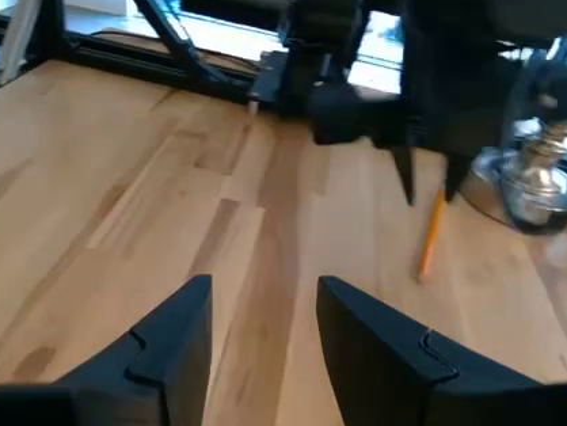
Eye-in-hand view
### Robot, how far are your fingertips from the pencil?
0.340 metres

